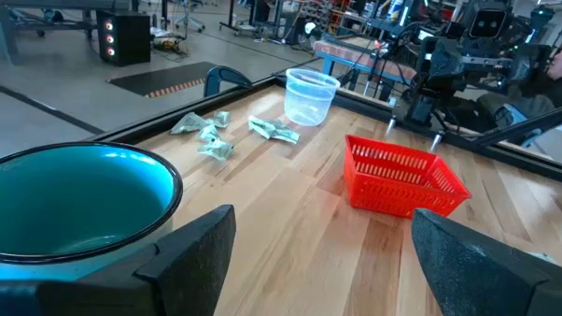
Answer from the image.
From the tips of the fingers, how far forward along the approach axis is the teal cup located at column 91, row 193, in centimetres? 11.2
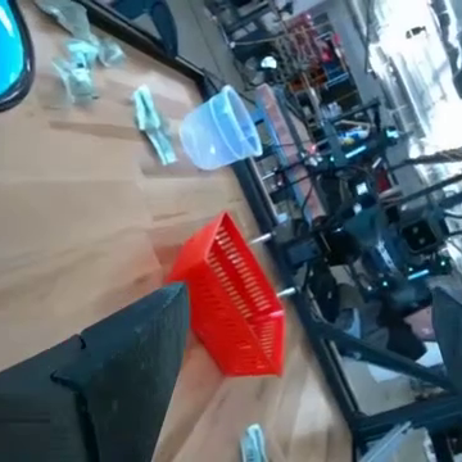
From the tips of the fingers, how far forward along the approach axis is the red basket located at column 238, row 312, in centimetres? 23.7
